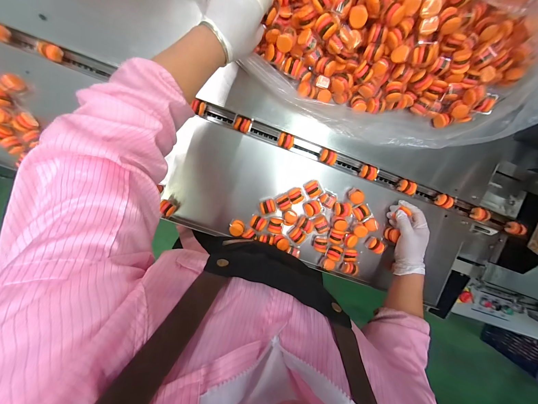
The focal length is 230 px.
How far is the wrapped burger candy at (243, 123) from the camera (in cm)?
50.3
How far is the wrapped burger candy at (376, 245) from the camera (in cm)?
52.3
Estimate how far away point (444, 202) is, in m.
0.532
